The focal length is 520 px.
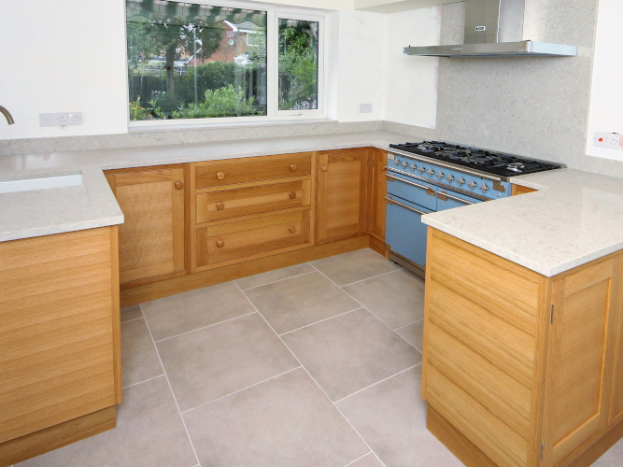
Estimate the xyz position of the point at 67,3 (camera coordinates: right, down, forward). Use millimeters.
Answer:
(-1458, -1376, 3086)

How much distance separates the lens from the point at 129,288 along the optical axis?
3149 millimetres

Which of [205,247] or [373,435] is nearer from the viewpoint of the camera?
[373,435]

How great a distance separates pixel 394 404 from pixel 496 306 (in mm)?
821

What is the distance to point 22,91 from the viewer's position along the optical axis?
305cm

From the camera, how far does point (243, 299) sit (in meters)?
3.31

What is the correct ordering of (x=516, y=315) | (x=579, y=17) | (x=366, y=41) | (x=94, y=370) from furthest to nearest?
(x=366, y=41)
(x=579, y=17)
(x=94, y=370)
(x=516, y=315)

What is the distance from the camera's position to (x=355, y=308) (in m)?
3.20

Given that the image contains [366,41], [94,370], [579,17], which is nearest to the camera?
[94,370]

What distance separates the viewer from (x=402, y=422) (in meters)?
2.18

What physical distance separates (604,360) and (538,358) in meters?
0.42

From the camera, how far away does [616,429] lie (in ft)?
6.79

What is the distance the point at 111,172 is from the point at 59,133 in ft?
1.96

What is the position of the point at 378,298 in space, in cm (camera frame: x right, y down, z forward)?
(43, 41, 334)

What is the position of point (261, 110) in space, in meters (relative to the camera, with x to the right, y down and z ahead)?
(-0.40, -0.98, 4.14)

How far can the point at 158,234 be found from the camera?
3.17 m

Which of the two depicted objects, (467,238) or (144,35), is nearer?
(467,238)

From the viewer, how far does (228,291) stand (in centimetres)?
342

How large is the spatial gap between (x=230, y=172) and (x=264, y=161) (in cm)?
26

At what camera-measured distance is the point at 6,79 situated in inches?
118

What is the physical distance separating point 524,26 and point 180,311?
2684 millimetres

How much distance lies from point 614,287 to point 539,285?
420 mm

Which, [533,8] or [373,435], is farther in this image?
[533,8]
